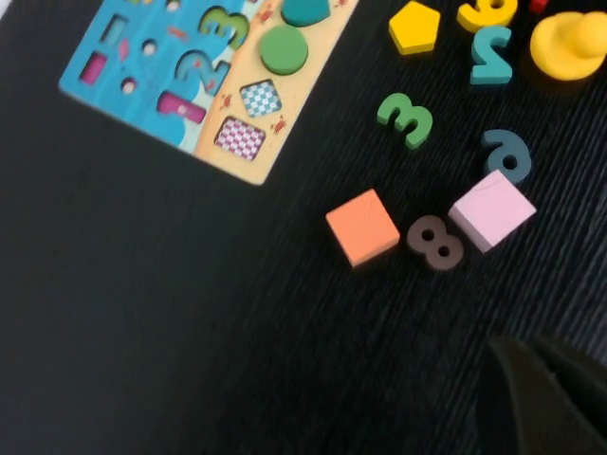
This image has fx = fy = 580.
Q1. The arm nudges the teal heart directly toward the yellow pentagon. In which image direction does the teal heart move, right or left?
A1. right

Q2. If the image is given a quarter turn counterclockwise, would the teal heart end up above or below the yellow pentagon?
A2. below

